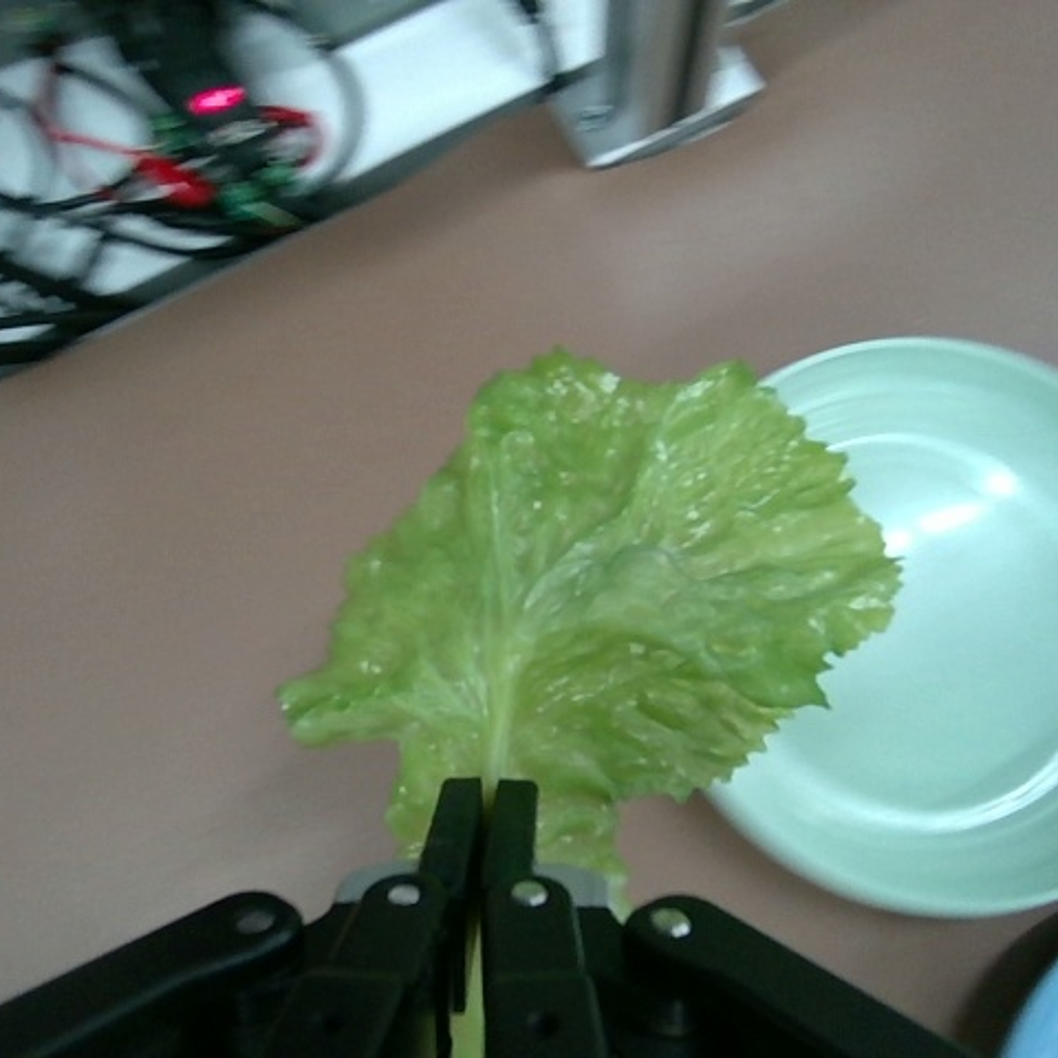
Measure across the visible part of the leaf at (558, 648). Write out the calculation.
Actual span ≈ 12.1 cm
Opposite edges: (391, 833), (781, 404)
Span in the image = √((781 − 391)² + (833 − 404)²) = 580 px
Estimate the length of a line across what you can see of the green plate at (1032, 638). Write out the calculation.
Actual span ≈ 19.5 cm
Opposite edges: (948, 917), (1028, 359)
Span in the image = √((1028 − 948)² + (917 − 359)²) = 564 px
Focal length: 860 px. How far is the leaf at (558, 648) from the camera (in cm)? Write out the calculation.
Depth = focal length × actual span ÷ span in the image = 860 × 12.1 ÷ 580 = 17.9 cm
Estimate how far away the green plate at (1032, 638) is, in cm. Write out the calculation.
Depth = focal length × actual span ÷ span in the image = 860 × 19.5 ÷ 564 = 29.7 cm
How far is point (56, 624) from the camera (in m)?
0.325
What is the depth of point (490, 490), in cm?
17.4
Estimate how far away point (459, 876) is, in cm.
12.8
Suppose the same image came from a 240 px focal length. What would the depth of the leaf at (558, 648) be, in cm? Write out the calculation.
Depth = focal length × actual span ÷ span in the image = 240 × 12.1 ÷ 580 = 5.0 cm
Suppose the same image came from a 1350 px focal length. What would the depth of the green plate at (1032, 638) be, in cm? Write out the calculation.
Depth = focal length × actual span ÷ span in the image = 1350 × 19.5 ÷ 564 = 46.7 cm
